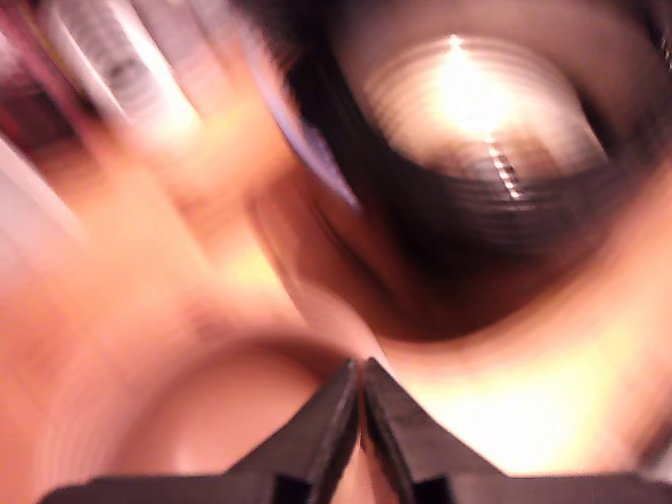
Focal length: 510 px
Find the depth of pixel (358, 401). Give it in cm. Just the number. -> 11.5
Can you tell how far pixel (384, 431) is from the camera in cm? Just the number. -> 9.4
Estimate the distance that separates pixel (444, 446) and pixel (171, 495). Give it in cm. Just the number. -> 4.8
